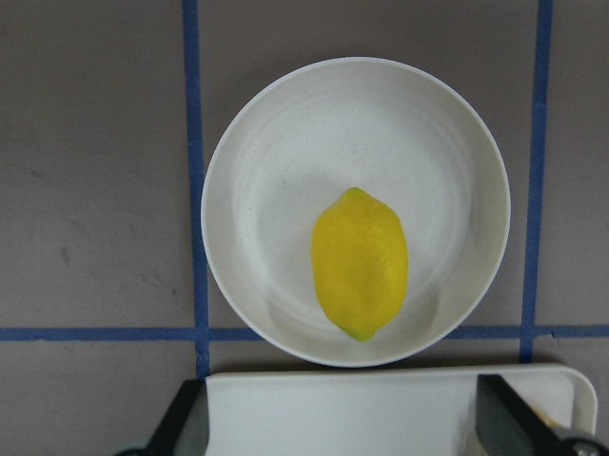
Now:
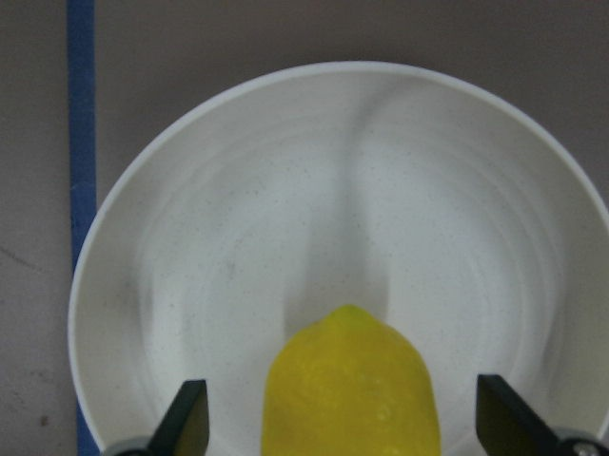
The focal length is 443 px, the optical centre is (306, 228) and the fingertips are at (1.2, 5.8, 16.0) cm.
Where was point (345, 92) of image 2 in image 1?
[341, 75]
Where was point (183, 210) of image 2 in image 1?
[255, 150]
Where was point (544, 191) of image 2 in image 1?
[455, 121]
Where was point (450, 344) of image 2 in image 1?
[414, 219]
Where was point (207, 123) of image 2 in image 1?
[269, 97]
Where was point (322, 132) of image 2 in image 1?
[329, 99]
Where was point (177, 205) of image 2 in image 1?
[252, 148]
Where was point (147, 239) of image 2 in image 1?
[236, 169]
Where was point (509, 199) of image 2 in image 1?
[437, 128]
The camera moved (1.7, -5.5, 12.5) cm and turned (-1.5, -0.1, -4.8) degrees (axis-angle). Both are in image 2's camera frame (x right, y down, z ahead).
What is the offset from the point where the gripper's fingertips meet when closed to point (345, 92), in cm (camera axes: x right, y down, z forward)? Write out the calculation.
Match in image 1: (341, 75)
Lens distortion: small
Corrected for the turn = (341, 75) rotated by (1.5, 0.1, 4.8) degrees = (355, 65)
Shift in y = 65 − 92 = -27 px
Pixels from centre = 65 − 228 = -163 px
Depth = (focal length × move down − pixels from centre × move ahead) ÷ shift = (443 × (-5.5) − (-163) × 12.5) ÷ (-27) = (-2436.5 − (-2037.5)) ÷ (-27) = -399 ÷ (-27) = 14.8 cm
Right of the camera = (x − centre x) × depth ÷ focal length = (345 − 306) × 14.8 ÷ 443 = 1.3 cm
Down from the camera = (y − centre y) × depth ÷ focal length = (92 − 228) × 14.8 ÷ 443 = -4.5 cm
Offset = (right, down, depth) − fingertips = (1.3, -4.5, 14.8) − (1.2, 5.8, 16.0) = (0.1, -10.3, -1.2) cm
Would closing now pinch that exact spot? no
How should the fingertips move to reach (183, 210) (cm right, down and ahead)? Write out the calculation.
Match in image 1: (255, 150)
Lens distortion: small
Corrected for the turn = (255, 150) rotated by (1.5, 0.1, 4.8) degrees = (263, 134)
Shift in x = 263 − 183 = 80 px
Pixels from centre = 263 − 306 = -43 px
Depth = (focal length × move right − pixels from centre × move ahead) ÷ shift = (443 × 1.7 − (-43) × 12.5) ÷ 80 = (753.1 − (-537.5)) ÷ 80 = 1290.6 ÷ 80 = 16.1 cm
Right of the camera = (x − centre x) × depth ÷ focal length = (183 − 306) × 16.1 ÷ 443 = -4.5 cm
Down from the camera = (y − centre y) × depth ÷ focal length = (210 − 228) × 16.1 ÷ 443 = -0.7 cm
Offset = (right, down, depth) − fingertips = (-4.5, -0.7, 16.1) − (1.2, 5.8, 16.0) = (-5.7, -6.5, 0.1) cm
Would closing now pinch that exact spot? no
